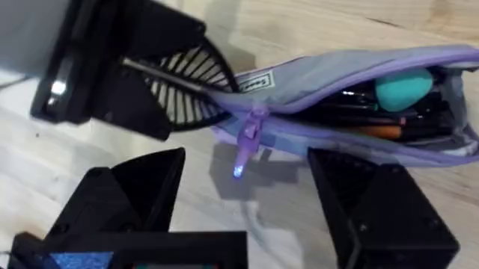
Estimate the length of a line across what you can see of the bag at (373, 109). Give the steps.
Real size ≈ 17.6 cm
Opposite edges: (232, 116), (465, 105)
Size in the image = √((465 − 232)² + (116 − 105)²) = 233 px
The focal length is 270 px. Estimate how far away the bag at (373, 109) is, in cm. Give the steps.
Distance from the camera = focal length × real size ÷ size in the image = 270 × 17.6 ÷ 233 = 20.4 cm
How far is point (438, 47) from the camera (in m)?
0.172
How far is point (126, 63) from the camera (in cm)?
18.1
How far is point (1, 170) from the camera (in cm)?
39.3
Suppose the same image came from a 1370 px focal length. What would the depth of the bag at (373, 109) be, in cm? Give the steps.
Distance from the camera = focal length × real size ÷ size in the image = 1370 × 17.6 ÷ 233 = 103.5 cm
